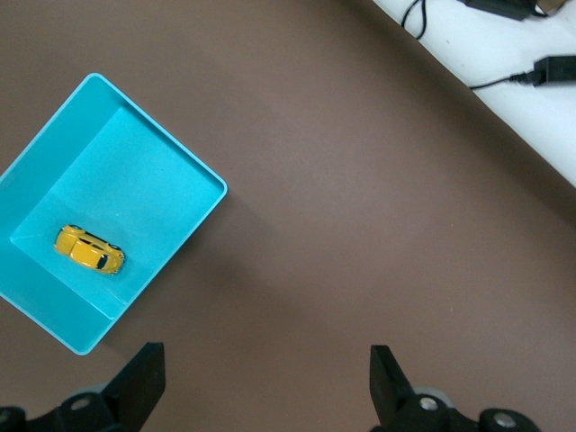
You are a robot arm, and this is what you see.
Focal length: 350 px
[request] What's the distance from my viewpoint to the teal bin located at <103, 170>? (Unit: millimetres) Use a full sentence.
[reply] The camera is separated from the teal bin located at <103, 170> by 568 millimetres.
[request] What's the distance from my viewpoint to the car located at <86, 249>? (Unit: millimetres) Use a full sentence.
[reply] The camera is separated from the car located at <86, 249> by 537 millimetres.
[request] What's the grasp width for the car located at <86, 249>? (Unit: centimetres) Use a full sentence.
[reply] The true width of the car located at <86, 249> is 4.8 centimetres.
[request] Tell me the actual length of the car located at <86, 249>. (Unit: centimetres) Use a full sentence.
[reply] The estimated length of the car located at <86, 249> is 10.6 centimetres.
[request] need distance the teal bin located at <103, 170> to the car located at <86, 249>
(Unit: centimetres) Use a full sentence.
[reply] The actual distance between the teal bin located at <103, 170> and the car located at <86, 249> is close to 13.1 centimetres.
